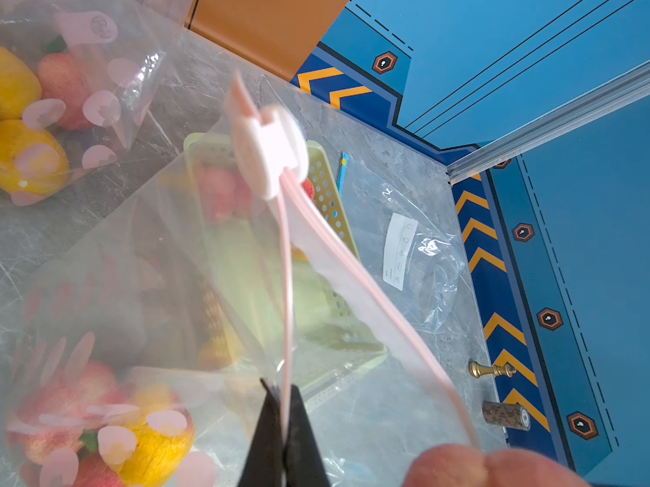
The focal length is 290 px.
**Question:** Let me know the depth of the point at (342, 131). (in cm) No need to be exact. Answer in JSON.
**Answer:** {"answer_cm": 61}

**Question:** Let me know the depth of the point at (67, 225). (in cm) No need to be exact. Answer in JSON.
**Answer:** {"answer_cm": 26}

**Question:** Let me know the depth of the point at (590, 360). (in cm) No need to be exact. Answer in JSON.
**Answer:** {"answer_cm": 68}

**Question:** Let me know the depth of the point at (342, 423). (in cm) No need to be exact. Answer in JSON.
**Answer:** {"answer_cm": 42}

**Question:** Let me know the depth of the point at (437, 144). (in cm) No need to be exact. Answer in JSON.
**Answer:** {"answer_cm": 84}

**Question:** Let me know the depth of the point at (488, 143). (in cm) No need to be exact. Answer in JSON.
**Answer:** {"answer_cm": 86}

